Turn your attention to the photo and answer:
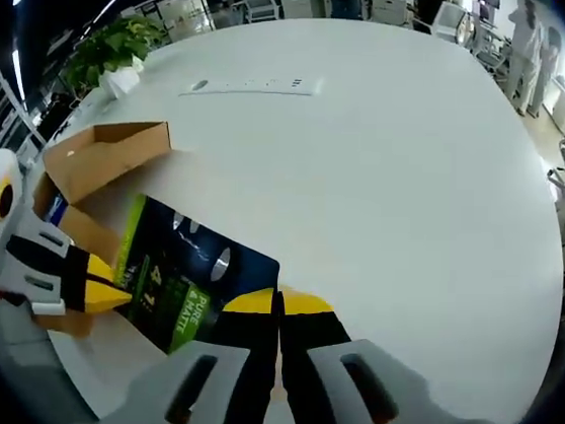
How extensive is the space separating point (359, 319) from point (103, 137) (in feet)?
1.69

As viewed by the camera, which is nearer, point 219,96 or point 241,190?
point 241,190

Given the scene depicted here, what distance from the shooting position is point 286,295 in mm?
103

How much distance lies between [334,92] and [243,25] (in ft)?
2.57

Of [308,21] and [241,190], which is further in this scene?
[308,21]

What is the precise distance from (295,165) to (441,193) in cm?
15.7

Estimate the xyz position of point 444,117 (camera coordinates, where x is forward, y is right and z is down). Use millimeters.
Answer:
(217, 233, -129)

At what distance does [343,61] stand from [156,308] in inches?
18.34

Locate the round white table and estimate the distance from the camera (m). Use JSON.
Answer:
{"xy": [389, 159], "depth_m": 0.199}

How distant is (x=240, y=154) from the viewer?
0.778 feet

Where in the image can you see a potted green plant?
[115,53]

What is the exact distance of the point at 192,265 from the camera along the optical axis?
0.14m

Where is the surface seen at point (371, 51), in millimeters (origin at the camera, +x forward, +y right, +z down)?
(342, 200, -350)

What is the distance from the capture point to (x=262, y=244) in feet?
0.59

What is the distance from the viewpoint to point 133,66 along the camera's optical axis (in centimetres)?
48.2

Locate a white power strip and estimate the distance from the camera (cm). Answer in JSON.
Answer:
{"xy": [252, 85], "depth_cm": 31.8}

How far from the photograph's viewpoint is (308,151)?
221 mm

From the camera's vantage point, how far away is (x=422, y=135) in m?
0.21

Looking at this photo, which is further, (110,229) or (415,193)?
(110,229)

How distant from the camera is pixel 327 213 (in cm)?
18.4
